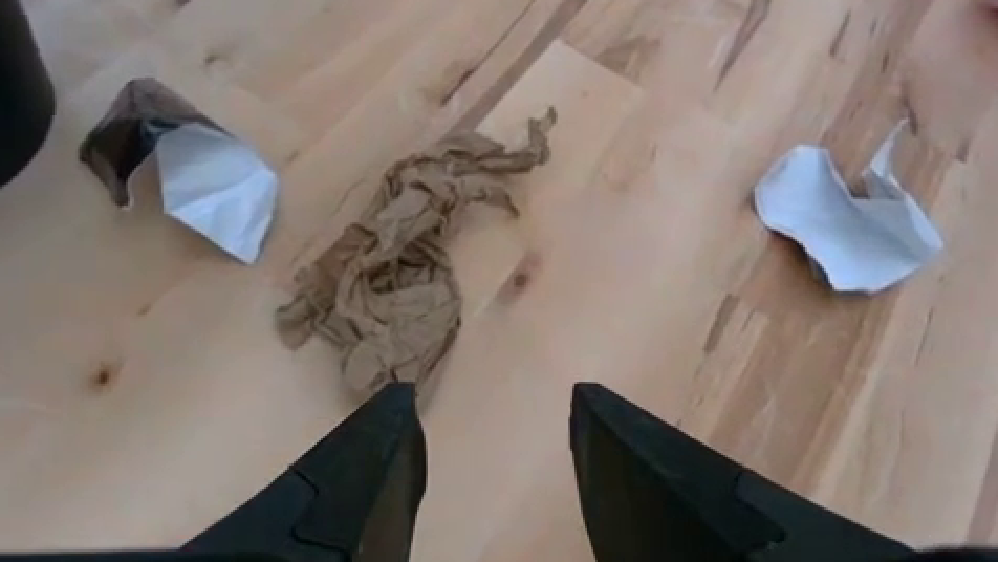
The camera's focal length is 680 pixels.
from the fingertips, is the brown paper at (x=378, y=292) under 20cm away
Yes
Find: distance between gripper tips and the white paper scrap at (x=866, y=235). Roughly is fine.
It measures 23cm.
